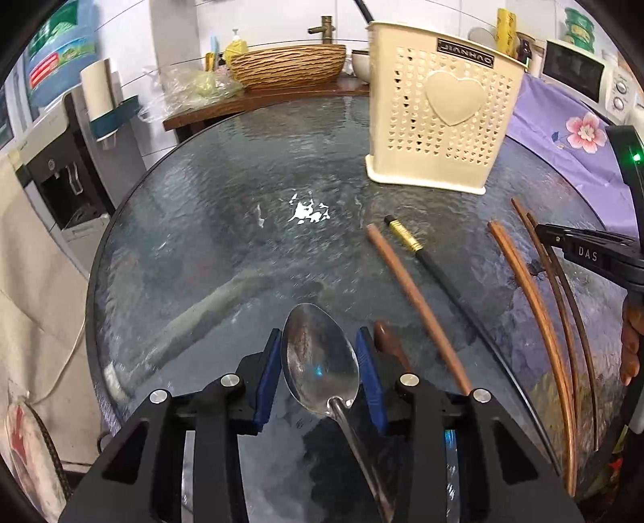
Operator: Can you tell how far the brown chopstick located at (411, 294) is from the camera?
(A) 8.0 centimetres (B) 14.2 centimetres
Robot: B
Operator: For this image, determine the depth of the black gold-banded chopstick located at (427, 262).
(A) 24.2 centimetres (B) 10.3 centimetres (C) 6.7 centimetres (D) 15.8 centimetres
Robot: D
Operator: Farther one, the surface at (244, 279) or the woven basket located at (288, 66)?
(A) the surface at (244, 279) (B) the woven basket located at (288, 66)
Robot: B
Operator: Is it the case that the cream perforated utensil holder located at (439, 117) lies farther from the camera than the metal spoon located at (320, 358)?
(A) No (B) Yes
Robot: B
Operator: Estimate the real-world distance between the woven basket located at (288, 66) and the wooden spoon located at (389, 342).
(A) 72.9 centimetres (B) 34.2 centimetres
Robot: A
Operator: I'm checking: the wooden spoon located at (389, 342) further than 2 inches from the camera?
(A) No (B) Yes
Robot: B
